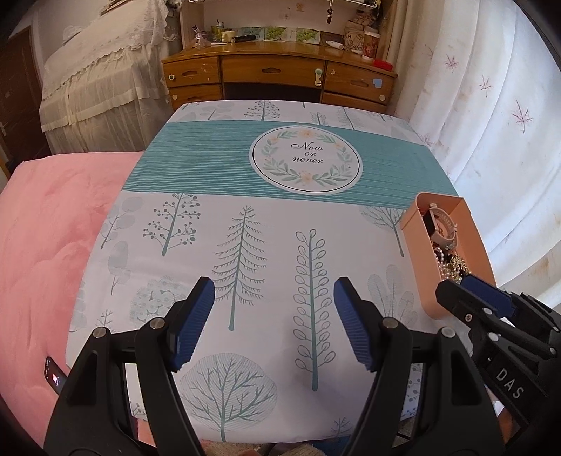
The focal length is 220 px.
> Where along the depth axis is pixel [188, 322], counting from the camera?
0.077 metres.
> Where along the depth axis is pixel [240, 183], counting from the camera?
0.322 metres.
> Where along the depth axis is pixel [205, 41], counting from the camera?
0.890 metres.
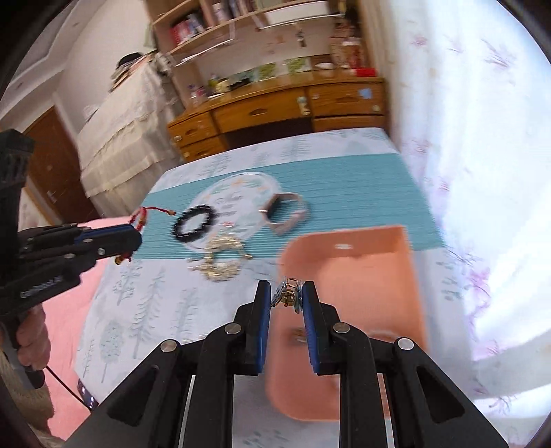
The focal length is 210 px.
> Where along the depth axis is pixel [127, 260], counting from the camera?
0.360 metres.
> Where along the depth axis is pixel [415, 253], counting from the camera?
0.220 metres.
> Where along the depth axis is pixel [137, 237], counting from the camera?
0.141 metres.
